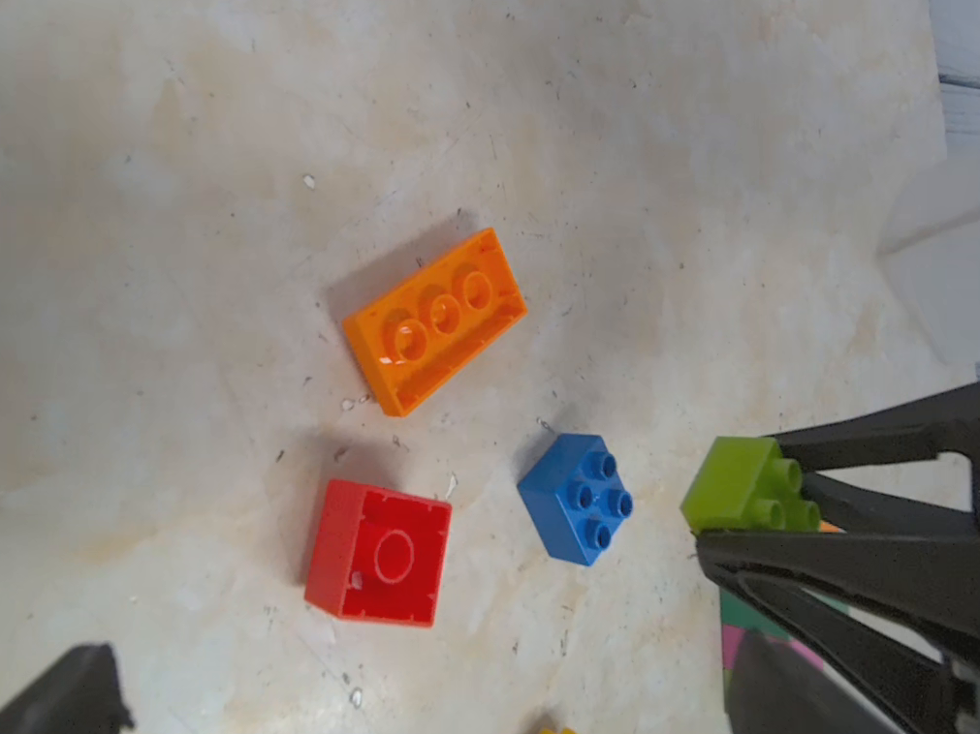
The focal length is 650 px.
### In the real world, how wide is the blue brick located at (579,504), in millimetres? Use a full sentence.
The width across the blue brick located at (579,504) works out to 35 mm.

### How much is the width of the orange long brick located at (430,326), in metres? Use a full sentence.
The estimated width of the orange long brick located at (430,326) is 0.031 m.

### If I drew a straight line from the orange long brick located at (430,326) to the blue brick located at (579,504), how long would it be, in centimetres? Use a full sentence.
The actual distance between the orange long brick located at (430,326) and the blue brick located at (579,504) is close to 7.8 cm.

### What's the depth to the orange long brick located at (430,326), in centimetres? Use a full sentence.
Looking through the camera, the orange long brick located at (430,326) is about 20.2 cm away.

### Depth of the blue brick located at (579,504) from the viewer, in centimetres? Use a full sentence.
Along the camera's viewing axis, the blue brick located at (579,504) is 21.9 cm out.

